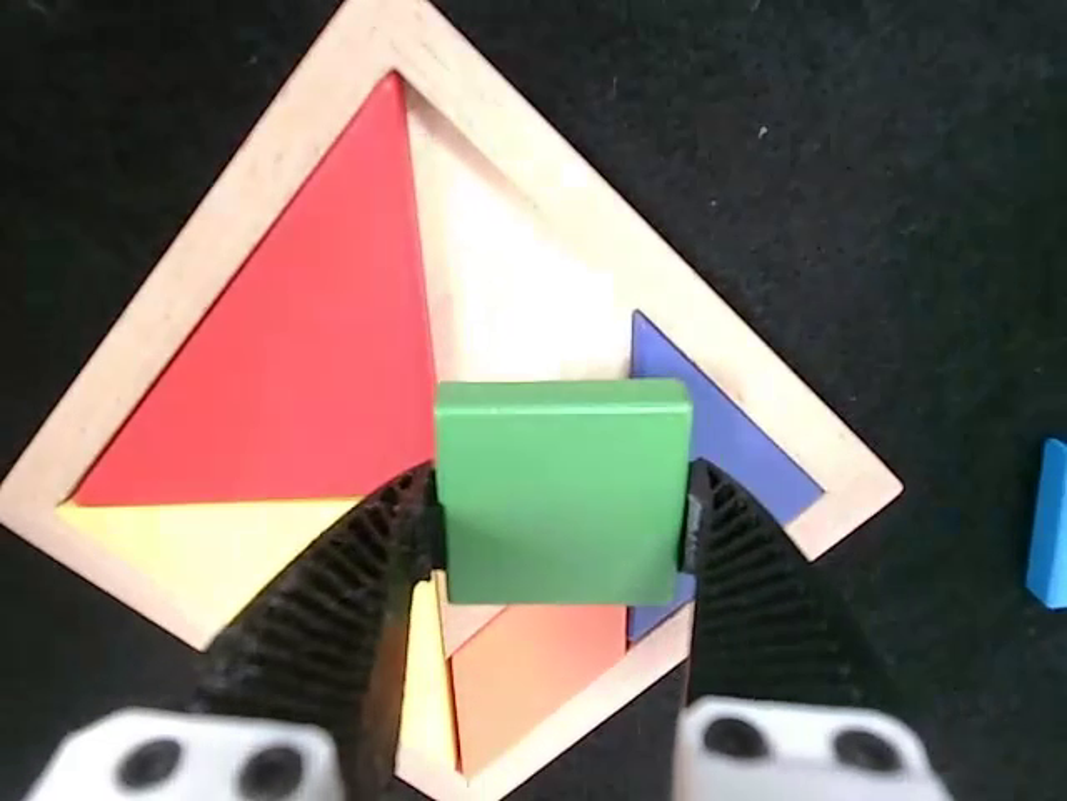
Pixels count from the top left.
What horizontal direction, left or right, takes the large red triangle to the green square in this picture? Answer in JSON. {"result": "right"}
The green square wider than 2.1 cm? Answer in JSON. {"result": true}
